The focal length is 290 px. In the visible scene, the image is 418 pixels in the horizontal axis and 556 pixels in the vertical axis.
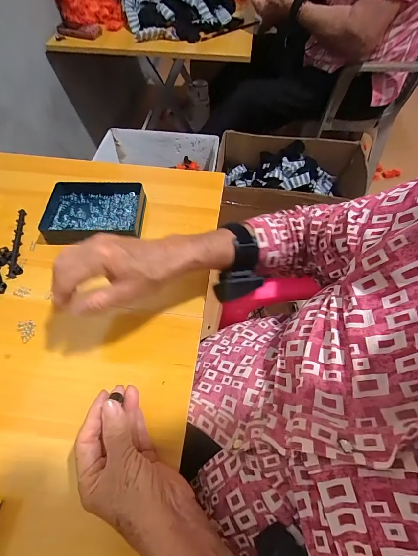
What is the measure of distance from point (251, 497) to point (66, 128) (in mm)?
1153

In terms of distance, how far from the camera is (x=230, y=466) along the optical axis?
28.8 cm

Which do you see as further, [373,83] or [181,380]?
[373,83]

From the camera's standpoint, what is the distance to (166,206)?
51.0 cm

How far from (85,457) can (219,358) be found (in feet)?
0.594

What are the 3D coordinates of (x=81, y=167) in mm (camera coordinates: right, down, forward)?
(-242, -209, 555)

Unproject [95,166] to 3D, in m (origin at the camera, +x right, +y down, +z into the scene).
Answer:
(-0.216, -0.213, 0.559)

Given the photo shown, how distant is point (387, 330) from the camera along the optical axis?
230 mm

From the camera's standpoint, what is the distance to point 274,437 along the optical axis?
258 mm

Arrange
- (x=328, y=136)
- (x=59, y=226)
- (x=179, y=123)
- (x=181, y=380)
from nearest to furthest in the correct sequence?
(x=181, y=380), (x=59, y=226), (x=328, y=136), (x=179, y=123)

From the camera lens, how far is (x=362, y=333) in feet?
0.780

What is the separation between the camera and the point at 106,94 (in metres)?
1.295

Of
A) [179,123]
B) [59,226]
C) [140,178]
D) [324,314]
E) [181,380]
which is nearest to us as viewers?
[324,314]

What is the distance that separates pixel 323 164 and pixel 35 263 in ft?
3.183

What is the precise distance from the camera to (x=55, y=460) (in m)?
0.309

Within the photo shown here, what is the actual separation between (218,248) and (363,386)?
7.81 inches

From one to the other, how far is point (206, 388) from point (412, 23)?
1.048 meters

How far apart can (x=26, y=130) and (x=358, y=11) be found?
94.1 cm

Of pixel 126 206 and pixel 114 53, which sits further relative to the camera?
pixel 114 53

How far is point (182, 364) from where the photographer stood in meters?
0.364

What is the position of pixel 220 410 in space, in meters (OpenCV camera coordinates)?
(0.012, 0.148, 0.327)

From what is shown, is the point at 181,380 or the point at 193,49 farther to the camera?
the point at 193,49

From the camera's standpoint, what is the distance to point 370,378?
0.733 feet
